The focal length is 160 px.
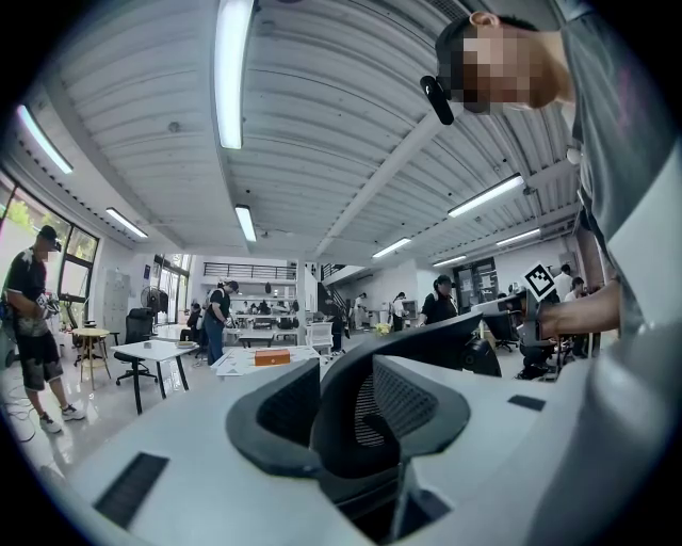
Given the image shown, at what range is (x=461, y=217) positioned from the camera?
280.4 cm

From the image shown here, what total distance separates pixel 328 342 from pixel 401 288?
10.175ft

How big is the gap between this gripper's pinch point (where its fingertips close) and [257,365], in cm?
114.3

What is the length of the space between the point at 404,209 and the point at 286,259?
3.398m

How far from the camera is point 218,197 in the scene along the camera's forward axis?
208.9cm

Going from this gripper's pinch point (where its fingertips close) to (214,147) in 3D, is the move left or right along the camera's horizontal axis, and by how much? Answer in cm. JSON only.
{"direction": "left", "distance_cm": 125.5}

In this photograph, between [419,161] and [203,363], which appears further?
[203,363]

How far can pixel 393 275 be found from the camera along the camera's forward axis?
211.50 inches

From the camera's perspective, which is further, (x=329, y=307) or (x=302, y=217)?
(x=329, y=307)

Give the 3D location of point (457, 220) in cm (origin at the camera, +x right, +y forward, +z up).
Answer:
(248.5, 293.7, 118.6)

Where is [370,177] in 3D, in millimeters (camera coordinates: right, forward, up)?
(386, 2016, 1358)

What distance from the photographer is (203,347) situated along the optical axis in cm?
289.9

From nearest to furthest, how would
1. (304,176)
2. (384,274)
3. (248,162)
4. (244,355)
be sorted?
(244,355) → (248,162) → (304,176) → (384,274)

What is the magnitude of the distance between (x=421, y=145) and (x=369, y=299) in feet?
16.326

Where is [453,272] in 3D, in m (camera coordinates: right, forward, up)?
(4.060, 5.206, 0.093)

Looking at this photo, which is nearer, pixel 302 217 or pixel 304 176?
pixel 304 176

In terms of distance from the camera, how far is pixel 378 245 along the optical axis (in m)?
4.430

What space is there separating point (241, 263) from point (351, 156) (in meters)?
4.768

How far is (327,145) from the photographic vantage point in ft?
4.921

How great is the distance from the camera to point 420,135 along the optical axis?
3.934 ft

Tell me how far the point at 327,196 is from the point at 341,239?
147.2cm

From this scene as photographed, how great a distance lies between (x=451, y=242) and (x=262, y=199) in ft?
15.822

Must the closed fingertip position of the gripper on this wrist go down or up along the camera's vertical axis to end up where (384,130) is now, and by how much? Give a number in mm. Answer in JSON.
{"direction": "up", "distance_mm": 1555}

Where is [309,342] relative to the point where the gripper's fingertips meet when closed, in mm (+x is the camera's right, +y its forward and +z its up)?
(-711, 3127, -1396)

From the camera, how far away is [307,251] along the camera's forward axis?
4737mm

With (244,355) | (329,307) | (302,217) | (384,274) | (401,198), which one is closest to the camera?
(244,355)

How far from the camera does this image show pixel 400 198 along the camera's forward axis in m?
2.445
